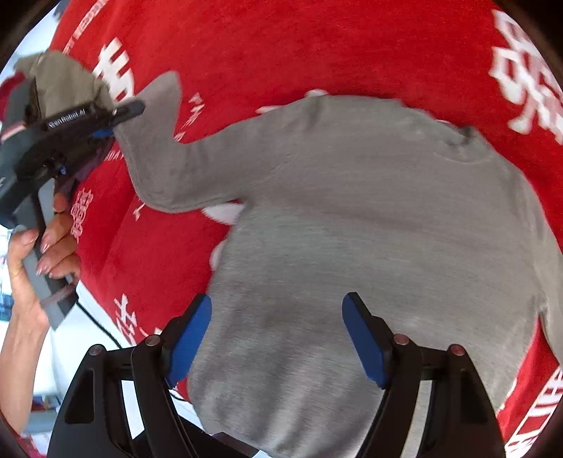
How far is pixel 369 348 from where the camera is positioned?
68mm

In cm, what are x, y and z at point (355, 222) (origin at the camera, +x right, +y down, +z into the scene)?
(7.1, -1.6, 18.7)

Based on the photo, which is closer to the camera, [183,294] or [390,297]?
[390,297]

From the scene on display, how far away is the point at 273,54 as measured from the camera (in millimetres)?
207

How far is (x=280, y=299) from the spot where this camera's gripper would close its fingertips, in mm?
60

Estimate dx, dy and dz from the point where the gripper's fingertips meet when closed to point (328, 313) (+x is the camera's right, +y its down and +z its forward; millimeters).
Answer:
(42, 25, 41)

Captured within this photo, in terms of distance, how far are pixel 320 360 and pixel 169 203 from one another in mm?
268

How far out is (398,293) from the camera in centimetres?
15.7

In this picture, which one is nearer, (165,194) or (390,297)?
(390,297)

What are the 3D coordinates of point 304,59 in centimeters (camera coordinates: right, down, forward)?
(3.6, -22.9, 20.4)

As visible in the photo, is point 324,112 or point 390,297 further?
point 324,112

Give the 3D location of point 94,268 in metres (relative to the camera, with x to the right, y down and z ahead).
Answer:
(-0.394, 0.063, 0.343)

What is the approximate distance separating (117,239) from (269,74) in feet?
1.266

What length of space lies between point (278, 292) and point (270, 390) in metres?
0.097

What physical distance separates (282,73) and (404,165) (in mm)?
207

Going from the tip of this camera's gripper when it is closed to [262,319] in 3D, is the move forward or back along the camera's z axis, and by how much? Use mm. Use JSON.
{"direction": "forward", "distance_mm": 58}

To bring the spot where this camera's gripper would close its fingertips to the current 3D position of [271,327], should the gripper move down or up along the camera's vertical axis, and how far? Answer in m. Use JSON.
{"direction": "down", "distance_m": 0.041}

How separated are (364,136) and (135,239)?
14.25 inches

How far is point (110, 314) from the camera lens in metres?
0.303

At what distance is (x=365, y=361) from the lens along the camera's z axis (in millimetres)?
69

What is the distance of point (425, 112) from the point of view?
190 mm

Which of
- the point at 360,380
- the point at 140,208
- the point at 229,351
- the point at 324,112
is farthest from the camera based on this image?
the point at 140,208

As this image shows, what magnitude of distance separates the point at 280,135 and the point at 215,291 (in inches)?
7.79

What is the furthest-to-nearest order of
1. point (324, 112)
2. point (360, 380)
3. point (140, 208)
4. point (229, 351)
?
1. point (140, 208)
2. point (324, 112)
3. point (229, 351)
4. point (360, 380)

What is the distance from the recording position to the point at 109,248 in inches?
13.26

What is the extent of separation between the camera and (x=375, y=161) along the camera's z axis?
0.202 m

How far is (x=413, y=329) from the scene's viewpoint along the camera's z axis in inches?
5.63
